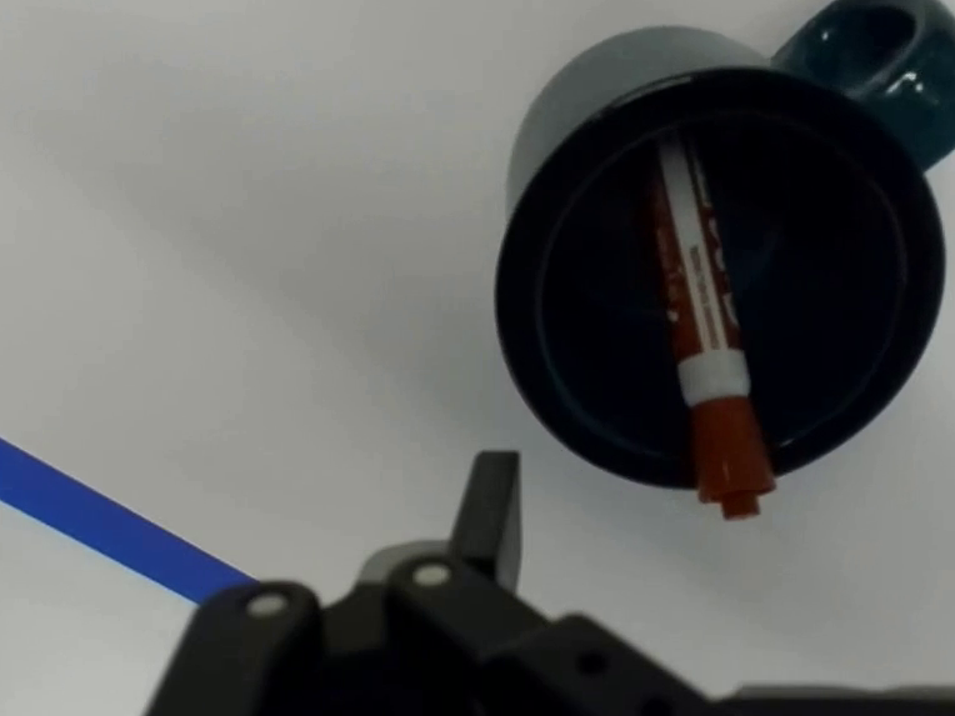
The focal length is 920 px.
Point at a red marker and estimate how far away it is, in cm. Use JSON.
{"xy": [701, 286], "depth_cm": 22.5}
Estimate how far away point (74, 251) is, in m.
0.279
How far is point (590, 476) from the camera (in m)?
0.336
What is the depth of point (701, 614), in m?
0.376
